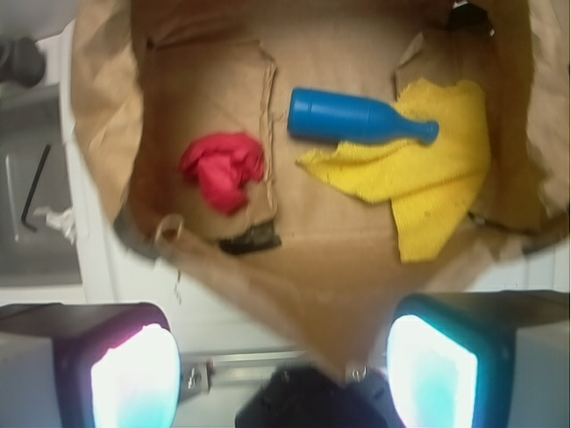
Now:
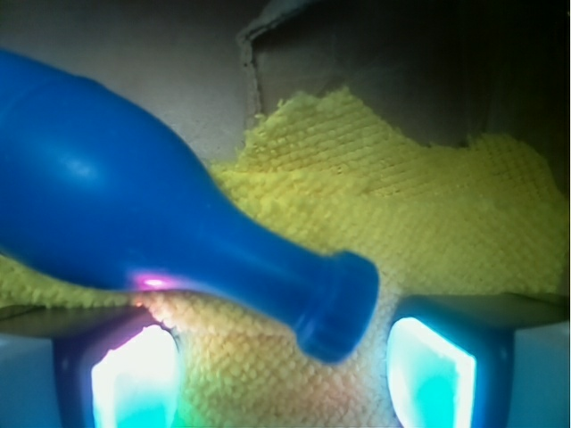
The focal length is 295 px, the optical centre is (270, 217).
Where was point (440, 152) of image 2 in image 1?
[452, 90]
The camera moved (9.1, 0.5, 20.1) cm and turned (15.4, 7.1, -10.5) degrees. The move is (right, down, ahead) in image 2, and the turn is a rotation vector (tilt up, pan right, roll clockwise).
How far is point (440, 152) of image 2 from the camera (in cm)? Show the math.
In image 1: (452, 90)
Lens distortion: too large to triangulate
Estimated depth ≈ 7.2 cm
